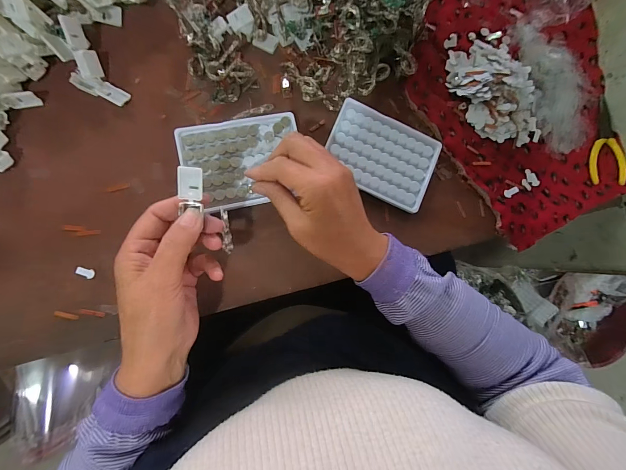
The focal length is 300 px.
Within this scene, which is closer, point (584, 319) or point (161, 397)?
point (161, 397)

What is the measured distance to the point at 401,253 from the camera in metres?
0.286

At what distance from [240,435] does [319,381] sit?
8.0cm

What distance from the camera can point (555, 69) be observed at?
386mm

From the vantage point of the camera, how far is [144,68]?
0.340 meters

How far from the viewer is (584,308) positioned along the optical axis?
47.56 inches

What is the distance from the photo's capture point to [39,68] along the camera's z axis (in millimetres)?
313

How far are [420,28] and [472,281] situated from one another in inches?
31.21

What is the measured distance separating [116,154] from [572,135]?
0.564 meters

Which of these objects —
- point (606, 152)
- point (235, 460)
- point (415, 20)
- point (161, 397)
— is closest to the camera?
point (235, 460)

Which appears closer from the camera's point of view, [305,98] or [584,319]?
[305,98]

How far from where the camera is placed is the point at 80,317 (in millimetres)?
314

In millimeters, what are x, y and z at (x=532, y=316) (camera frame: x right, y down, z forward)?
(783, 288, 1068)

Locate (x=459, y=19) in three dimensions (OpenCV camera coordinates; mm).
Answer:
(189, -277, 386)

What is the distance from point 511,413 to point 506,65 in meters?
0.388

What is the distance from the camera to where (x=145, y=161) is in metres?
0.328

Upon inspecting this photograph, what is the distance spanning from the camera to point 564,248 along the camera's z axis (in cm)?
53.4

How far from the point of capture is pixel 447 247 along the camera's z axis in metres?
0.372

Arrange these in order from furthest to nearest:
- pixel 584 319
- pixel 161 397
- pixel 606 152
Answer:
1. pixel 584 319
2. pixel 606 152
3. pixel 161 397

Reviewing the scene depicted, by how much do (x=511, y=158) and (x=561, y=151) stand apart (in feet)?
0.252

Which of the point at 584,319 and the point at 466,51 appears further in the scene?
the point at 584,319

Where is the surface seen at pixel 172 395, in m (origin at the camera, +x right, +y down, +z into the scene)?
(-0.124, 0.141, 0.265)

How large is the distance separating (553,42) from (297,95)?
36.3cm
